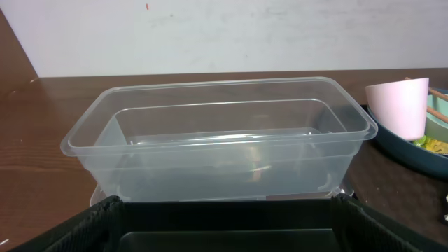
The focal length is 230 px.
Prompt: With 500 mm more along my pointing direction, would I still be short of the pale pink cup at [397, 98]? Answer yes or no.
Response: No

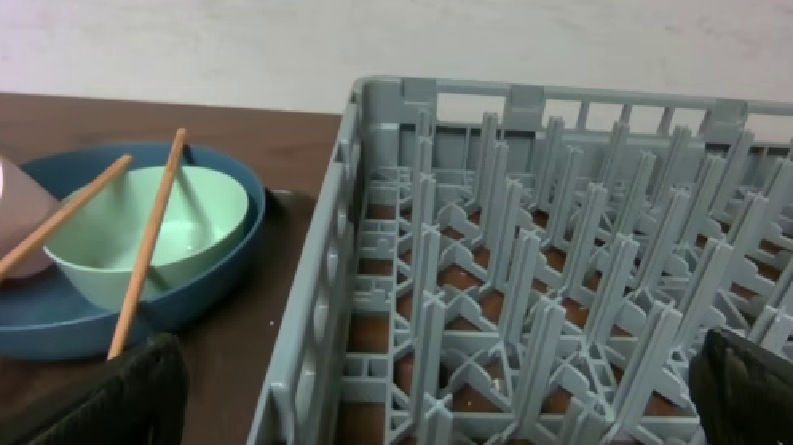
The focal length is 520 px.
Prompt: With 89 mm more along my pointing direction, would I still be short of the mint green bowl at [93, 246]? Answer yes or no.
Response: Yes

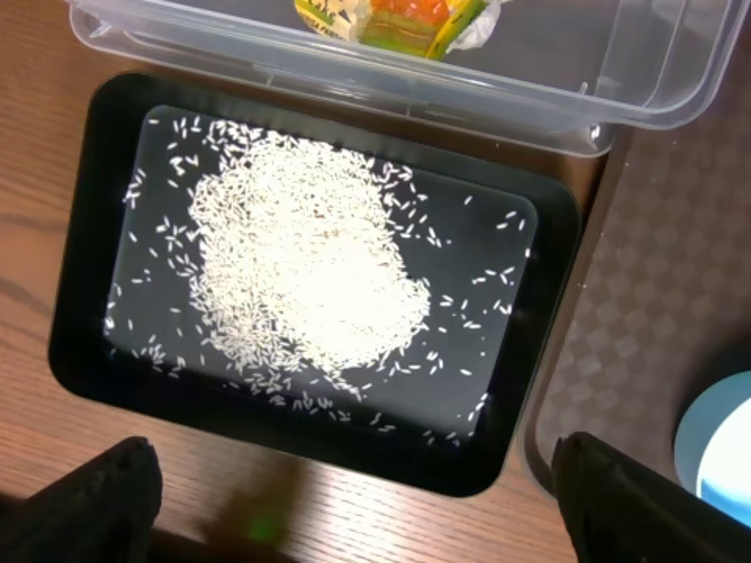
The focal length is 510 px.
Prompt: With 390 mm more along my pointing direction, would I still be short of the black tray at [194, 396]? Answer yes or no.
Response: No

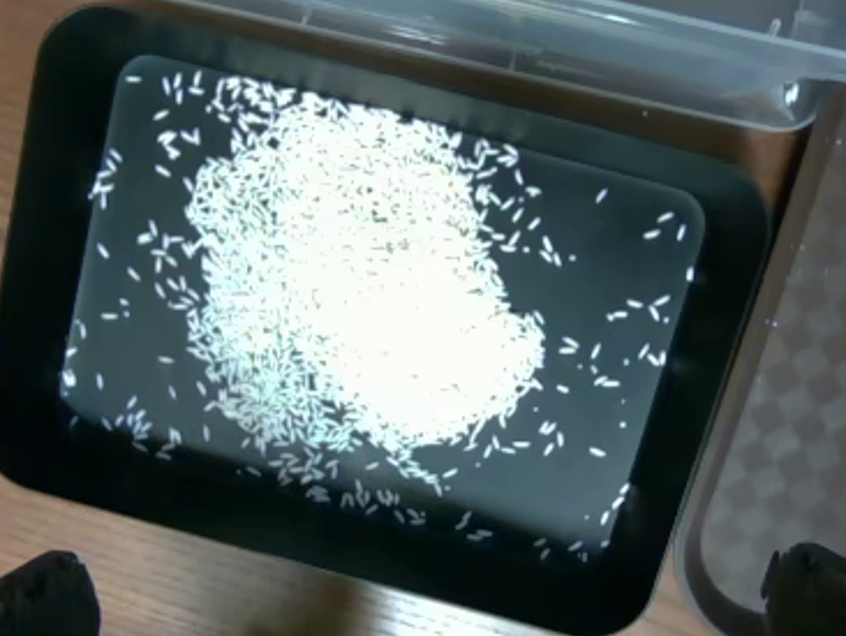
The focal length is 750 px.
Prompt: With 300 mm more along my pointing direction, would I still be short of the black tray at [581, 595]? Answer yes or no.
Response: No

